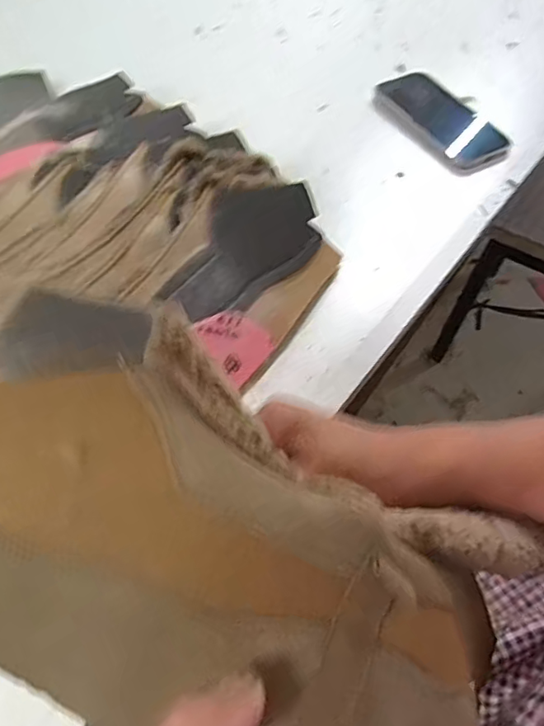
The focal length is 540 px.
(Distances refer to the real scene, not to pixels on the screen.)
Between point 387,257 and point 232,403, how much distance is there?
32.5 centimetres

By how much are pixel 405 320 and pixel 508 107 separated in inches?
13.63

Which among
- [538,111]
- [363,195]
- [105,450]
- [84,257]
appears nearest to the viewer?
[105,450]

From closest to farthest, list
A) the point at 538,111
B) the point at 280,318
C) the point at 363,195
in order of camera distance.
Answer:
1. the point at 280,318
2. the point at 363,195
3. the point at 538,111

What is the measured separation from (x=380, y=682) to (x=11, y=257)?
35.1 centimetres

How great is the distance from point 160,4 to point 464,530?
2.576 feet

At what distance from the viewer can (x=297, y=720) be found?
193 millimetres

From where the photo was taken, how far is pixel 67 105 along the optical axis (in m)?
0.539

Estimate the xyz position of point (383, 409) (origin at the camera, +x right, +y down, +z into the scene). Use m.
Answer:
(0.244, 0.102, 1.180)

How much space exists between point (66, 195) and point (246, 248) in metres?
0.148

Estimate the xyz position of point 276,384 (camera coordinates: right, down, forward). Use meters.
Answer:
(0.003, 0.016, 0.406)

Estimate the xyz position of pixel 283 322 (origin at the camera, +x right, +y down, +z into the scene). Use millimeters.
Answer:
(9, -32, 422)

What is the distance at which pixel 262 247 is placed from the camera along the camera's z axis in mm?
416

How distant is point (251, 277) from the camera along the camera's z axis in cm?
41.1

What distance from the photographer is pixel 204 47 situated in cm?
67.3

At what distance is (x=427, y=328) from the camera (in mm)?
1224

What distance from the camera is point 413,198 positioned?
1.752ft

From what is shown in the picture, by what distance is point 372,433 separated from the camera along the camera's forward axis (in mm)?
291

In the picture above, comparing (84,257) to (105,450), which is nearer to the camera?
(105,450)

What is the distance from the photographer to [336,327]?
44.1 centimetres

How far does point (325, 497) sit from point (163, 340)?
3.32 inches

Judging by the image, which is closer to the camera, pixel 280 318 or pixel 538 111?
pixel 280 318

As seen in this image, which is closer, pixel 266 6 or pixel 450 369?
pixel 266 6
